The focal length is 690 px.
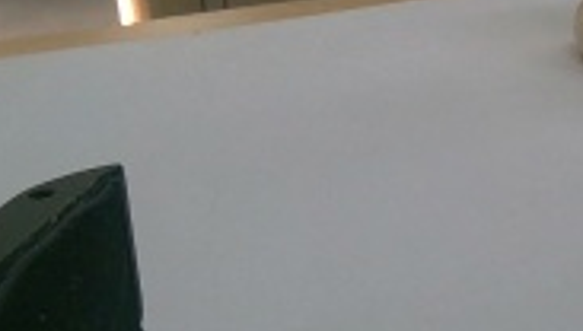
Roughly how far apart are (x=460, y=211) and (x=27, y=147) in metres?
0.19

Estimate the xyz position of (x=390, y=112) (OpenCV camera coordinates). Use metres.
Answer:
(0.048, -0.025, 0.331)

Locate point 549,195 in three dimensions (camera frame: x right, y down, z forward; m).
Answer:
(0.100, 0.012, 0.257)

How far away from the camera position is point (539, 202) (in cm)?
25.5

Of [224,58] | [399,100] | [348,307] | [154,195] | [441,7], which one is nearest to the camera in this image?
[348,307]

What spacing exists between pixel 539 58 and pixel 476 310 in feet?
0.73

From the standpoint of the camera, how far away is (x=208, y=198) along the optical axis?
271 millimetres

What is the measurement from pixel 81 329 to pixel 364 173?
0.21 metres

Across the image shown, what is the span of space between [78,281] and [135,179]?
0.684ft

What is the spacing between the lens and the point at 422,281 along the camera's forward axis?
0.22 metres

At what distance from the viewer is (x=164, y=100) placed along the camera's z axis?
0.35 metres

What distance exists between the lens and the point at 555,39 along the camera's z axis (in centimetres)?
40.8

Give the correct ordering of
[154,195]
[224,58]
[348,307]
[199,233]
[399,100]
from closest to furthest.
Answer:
[348,307], [199,233], [154,195], [399,100], [224,58]

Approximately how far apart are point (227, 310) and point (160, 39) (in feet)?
0.84

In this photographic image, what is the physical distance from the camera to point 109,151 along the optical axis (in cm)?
30.9

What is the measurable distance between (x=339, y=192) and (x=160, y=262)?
0.238 ft

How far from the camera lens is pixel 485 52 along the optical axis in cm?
39.5

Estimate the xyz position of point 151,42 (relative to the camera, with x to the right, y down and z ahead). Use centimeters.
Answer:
(-8.1, -7.2, 42.9)

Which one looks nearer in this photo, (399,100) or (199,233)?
(199,233)

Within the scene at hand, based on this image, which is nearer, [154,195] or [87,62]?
[154,195]

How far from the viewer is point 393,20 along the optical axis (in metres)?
0.45

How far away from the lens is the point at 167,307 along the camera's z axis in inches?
8.54

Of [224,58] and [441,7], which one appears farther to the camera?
[441,7]
